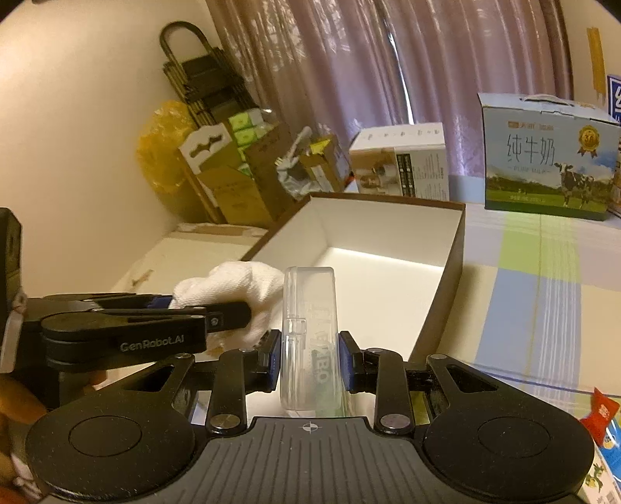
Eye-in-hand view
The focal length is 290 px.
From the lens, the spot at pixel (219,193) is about 1.2m away.
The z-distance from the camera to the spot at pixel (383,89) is 1.2m.
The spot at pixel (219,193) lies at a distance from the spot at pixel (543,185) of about 1.2m.
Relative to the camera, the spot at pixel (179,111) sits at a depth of 1.2m.
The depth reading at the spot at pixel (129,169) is 1.3m.
